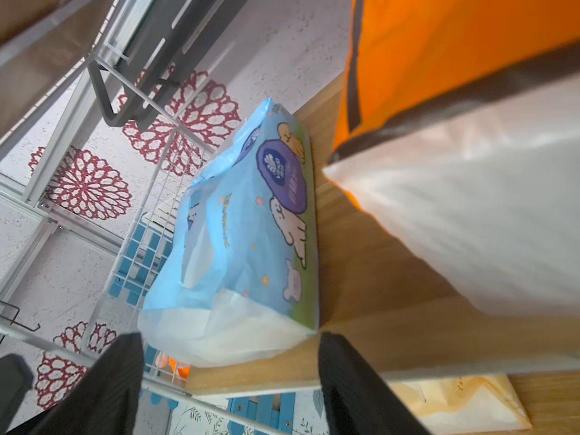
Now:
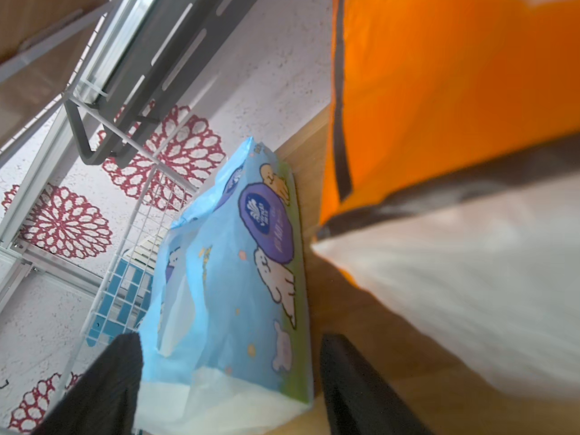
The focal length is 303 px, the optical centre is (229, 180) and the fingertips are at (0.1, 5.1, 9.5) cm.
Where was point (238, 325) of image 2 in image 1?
[254, 258]
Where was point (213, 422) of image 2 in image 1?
[230, 344]
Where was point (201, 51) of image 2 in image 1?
[221, 13]
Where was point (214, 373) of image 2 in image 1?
[232, 295]
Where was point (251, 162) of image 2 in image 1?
[269, 120]
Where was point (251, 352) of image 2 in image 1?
[265, 282]
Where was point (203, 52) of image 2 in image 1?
[223, 14]
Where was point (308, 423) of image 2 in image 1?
[312, 347]
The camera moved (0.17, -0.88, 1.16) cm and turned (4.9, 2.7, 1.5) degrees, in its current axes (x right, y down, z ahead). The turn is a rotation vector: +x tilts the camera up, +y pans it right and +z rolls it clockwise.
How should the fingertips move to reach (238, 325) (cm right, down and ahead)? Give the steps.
Same point in image 1: (254, 258)
Lens distortion: small
With the camera's turn undone = (254, 258) rotated by (-4.9, -2.7, -1.5) degrees = (243, 286)
Parallax in y = 286 - 325 = -39 px
Pixels from centre = 286 - 180 = 106 px
Depth = (focal length * move down - pixels from centre * move ahead) / parallax = (303 * (-0.88) - 106 * 1.16) / (-39) = (-266.64 - 122.96) / (-39) = -389.6 / (-39) = 10.0 cm
Right of the camera ≈ 0.3 cm
Down from the camera ≈ 4.4 cm
Offset = (right, down, depth) - fingertips = (0.3, 4.4, 10.0) - (0.1, 5.1, 9.5) = (0.2, -0.7, 0.5) cm
Between the fingers? maybe
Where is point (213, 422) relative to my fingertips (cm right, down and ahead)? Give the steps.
Same point in image 1: (230, 344)
Lens distortion: small
With the camera's turn undone = (230, 344) rotated by (-4.9, -2.7, -1.5) degrees = (220, 379)
Parallax in y = 379 - 422 = -43 px
Pixels from centre = 379 - 180 = 199 px
Depth = (focal length * move down - pixels from centre * move ahead) / parallax = (303 * (-0.88) - 199 * 1.16) / (-43) = (-266.64 - 230.84) / (-43) = -497.48 / (-43) = 11.6 cm
Right of the camera ≈ -0.6 cm
Down from the camera ≈ 8.7 cm
Offset = (right, down, depth) - fingertips = (-0.6, 8.7, 11.6) - (0.1, 5.1, 9.5) = (-0.7, 3.6, 2.1) cm
Between the fingers? no
